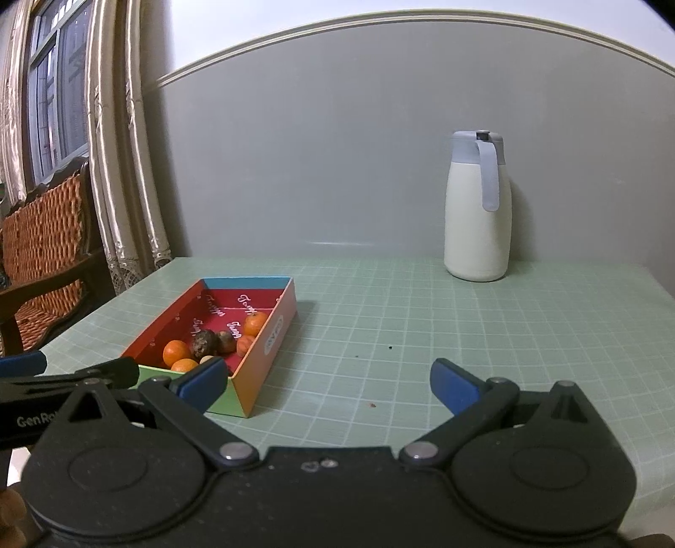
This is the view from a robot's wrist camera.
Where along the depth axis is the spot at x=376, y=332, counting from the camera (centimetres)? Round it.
43
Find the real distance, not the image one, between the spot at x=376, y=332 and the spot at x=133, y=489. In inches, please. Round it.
16
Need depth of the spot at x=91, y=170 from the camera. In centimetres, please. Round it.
67
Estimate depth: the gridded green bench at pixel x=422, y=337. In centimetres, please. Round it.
41
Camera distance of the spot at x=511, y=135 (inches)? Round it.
20
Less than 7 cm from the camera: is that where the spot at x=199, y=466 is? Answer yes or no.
Yes
